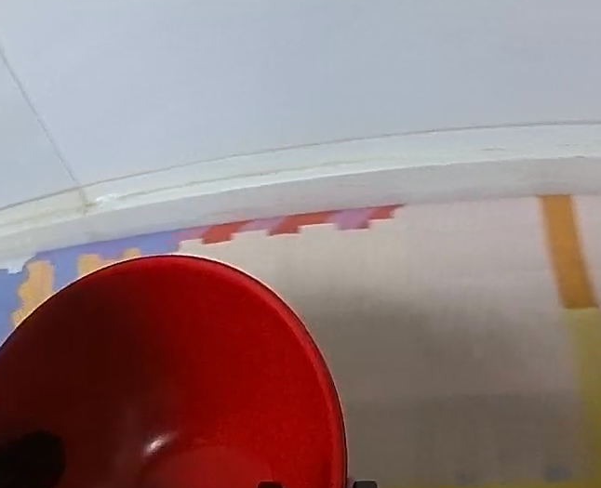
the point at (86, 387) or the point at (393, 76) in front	the point at (86, 387)
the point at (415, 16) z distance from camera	32.9cm
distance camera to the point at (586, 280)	33.7cm
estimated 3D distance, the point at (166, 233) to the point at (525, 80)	28.8cm
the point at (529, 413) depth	28.5cm
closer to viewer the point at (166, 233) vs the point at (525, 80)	the point at (525, 80)
